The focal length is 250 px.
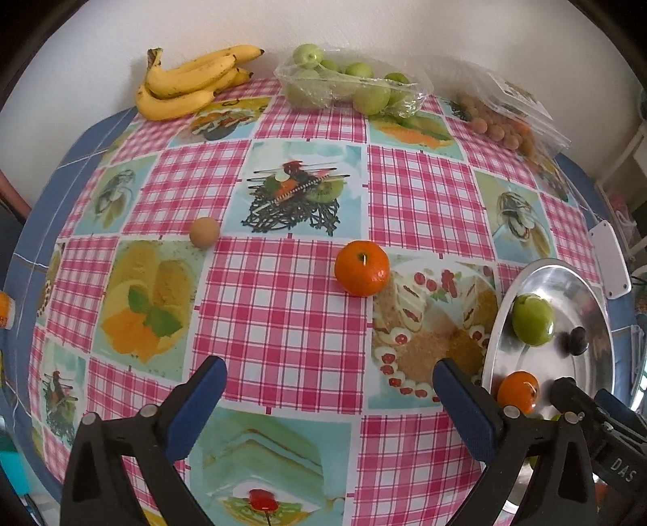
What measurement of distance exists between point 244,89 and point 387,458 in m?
0.496

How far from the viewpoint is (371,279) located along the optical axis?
0.514 feet

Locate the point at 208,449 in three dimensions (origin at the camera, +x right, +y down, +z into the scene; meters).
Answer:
(-0.086, 0.118, 0.134)

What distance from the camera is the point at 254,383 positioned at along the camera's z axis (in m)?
0.155

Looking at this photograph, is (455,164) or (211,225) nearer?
(211,225)

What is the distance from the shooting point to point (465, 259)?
0.637ft

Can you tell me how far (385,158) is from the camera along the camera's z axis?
0.755ft

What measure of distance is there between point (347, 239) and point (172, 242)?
0.156 metres

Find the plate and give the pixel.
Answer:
[562,289]

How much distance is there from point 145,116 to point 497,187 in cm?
52.5

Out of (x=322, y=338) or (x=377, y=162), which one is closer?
(x=322, y=338)

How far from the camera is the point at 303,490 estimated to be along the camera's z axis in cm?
12.8

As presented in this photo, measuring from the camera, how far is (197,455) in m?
0.131

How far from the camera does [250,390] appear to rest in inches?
6.03

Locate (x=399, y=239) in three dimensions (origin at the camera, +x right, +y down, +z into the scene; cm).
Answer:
(5.9, -3.8, 19.7)

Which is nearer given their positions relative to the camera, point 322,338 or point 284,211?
point 322,338

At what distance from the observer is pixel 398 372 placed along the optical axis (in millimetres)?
162

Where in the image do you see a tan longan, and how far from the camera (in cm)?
(205, 232), 17.4 cm

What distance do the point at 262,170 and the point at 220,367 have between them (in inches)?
7.60
